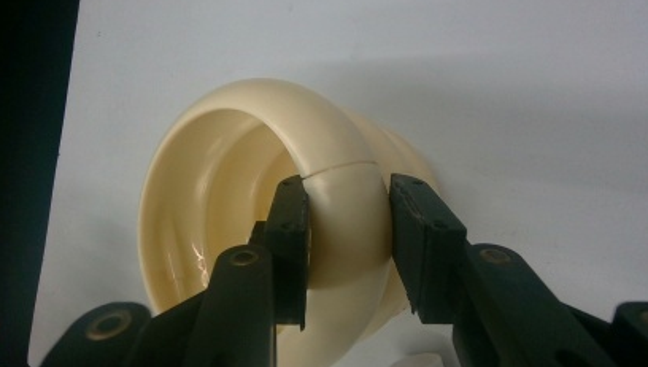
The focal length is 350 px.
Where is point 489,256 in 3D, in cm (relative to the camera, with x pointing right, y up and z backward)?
(3.4, -1.5, -7.1)

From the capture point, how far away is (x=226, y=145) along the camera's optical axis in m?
0.14

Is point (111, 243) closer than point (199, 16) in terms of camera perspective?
No

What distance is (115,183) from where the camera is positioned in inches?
13.05

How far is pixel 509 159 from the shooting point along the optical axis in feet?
0.50

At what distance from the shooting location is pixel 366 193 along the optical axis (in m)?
0.08

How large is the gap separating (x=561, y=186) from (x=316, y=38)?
0.15 metres

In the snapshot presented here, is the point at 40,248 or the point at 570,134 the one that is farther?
the point at 40,248

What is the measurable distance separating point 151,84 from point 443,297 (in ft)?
1.03

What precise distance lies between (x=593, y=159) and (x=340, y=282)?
0.12 m

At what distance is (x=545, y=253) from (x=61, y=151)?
0.48m

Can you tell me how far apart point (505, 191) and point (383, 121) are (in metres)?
0.07

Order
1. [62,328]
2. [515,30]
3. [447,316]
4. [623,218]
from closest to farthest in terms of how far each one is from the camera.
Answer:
[447,316] < [623,218] < [515,30] < [62,328]

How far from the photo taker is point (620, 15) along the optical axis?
0.443ft

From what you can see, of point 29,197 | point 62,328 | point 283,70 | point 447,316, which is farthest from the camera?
point 29,197

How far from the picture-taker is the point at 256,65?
237 millimetres

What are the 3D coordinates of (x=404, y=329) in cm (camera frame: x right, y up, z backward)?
(4.1, -7.4, -17.6)

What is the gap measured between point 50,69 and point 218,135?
0.44 m

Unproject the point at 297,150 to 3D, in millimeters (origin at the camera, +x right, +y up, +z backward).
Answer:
(-6, 7, -76)

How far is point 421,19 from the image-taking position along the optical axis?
17.7 cm

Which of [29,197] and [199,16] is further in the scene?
[29,197]

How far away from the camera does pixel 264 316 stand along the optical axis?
51mm

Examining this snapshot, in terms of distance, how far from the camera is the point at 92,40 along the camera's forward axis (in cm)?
36.9
